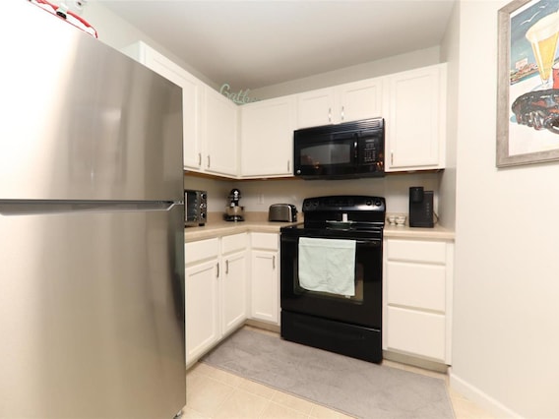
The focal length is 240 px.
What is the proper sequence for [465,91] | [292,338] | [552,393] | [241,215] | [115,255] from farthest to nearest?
[241,215] → [292,338] → [465,91] → [552,393] → [115,255]

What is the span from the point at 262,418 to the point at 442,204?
1.83 m

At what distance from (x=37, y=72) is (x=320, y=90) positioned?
184cm

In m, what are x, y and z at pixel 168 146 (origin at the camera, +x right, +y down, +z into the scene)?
(-0.49, -0.28, 1.08)

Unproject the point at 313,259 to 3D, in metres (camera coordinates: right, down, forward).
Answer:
(0.25, 0.36, 1.77)

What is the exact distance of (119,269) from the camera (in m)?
0.90

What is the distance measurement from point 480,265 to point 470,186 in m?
0.43

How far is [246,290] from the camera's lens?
2037 millimetres

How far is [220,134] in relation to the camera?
2.11m

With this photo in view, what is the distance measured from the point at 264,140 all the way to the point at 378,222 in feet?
4.18

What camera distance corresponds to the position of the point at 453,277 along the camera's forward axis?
4.79ft

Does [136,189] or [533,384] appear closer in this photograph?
[136,189]

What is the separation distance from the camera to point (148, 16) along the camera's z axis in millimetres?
1652

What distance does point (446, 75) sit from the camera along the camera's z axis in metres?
1.70

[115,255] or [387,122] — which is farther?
[387,122]

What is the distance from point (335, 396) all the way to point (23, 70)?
1.88 meters

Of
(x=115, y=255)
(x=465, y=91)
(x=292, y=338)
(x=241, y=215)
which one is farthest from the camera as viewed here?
(x=241, y=215)

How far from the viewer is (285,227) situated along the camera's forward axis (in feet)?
6.22

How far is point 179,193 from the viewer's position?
1.14 meters

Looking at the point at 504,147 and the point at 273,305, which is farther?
the point at 273,305

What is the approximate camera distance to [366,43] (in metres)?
1.96

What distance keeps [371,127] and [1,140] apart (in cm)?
195

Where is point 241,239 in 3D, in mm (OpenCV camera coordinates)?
(-306, 244, 1967)
